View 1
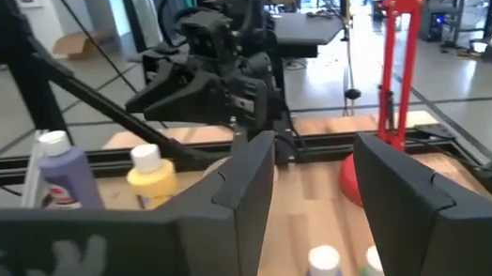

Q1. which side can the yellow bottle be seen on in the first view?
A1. Left

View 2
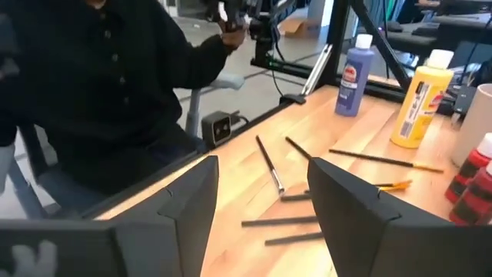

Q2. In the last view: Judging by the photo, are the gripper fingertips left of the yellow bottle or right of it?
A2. Left

